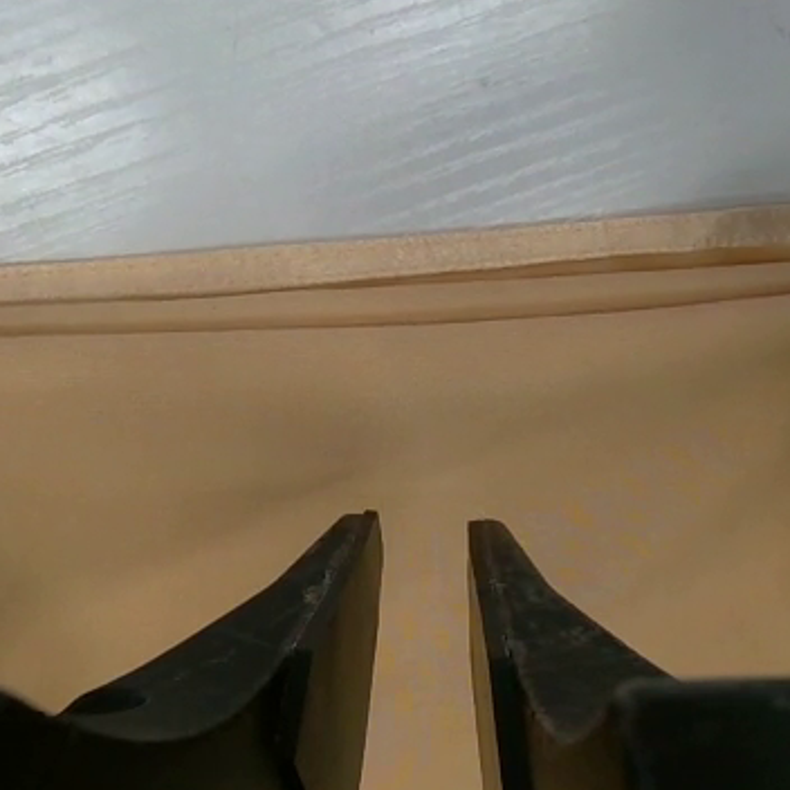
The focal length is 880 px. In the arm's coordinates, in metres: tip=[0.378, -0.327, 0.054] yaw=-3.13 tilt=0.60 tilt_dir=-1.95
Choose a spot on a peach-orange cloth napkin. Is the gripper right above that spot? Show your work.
Peach-orange cloth napkin: pixel (52, 463)
Going straight down, the gripper lands at: (382, 457)
Offset right in the image: about -0.063 m
Offset up in the image: about 0.006 m
Image right, in the arm's axes = (cos(yaw), sin(yaw)) = (cos(-3.13), sin(-3.13)) = (-1.000, -0.012)
Image up, in the arm's axes = (-sin(yaw), cos(yaw)) = (0.012, -1.000)
Move = offset right * image right + offset up * image up = -0.063 * (-1.000, -0.012) + 0.006 * (0.012, -1.000) = (0.063, -0.005) m
Target = tip + move = (0.378, -0.327) + (0.063, -0.005) = (0.441, -0.332) m
Distance to move = sqrt(0.063^2 + (-0.005)^2) = 0.063 m
Lined up (within 0.02 m)? 0.063 >= 0.02, so no
